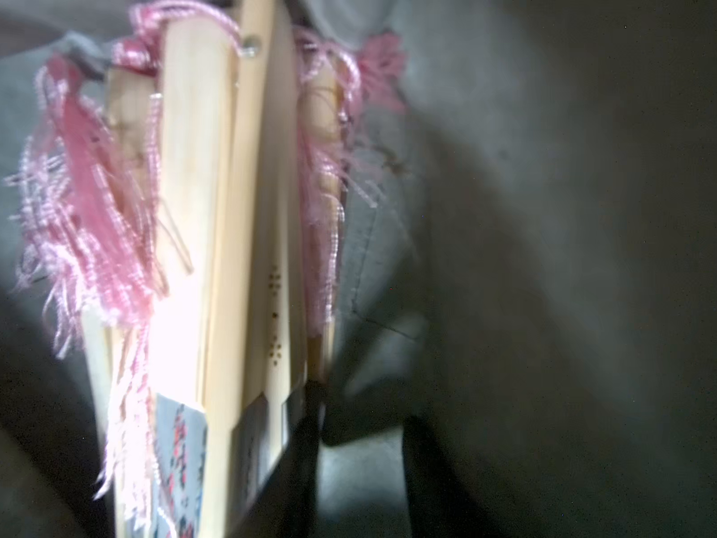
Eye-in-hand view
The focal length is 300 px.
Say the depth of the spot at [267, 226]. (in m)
0.076
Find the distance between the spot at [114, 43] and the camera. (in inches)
3.6
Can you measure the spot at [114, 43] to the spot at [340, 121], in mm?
76
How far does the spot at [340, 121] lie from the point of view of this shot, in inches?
3.3
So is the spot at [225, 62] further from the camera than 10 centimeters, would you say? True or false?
False
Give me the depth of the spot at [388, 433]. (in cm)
9.0
